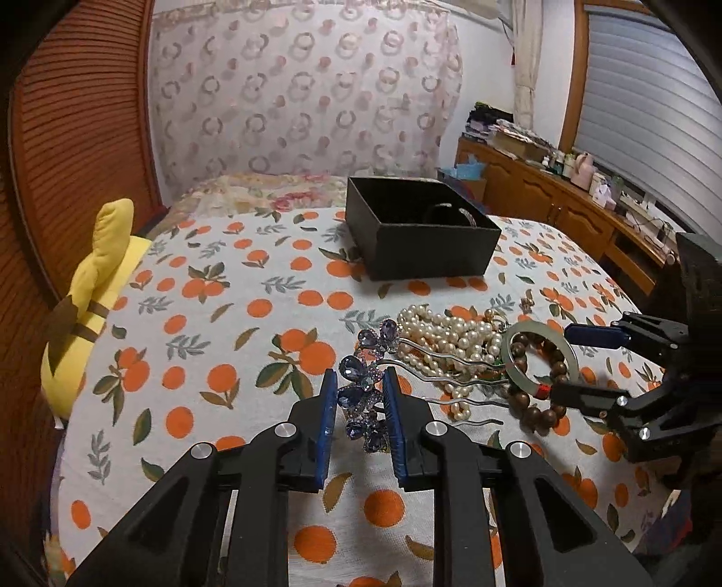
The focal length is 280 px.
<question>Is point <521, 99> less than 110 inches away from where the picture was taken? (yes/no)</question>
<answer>yes</answer>
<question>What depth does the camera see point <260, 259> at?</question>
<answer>10.3 inches</answer>
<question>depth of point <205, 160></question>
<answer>63.4 inches</answer>
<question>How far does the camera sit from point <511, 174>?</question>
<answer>59.4 inches</answer>
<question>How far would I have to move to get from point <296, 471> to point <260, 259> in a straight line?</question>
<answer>9.1 inches</answer>
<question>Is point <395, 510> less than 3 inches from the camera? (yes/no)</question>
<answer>no</answer>
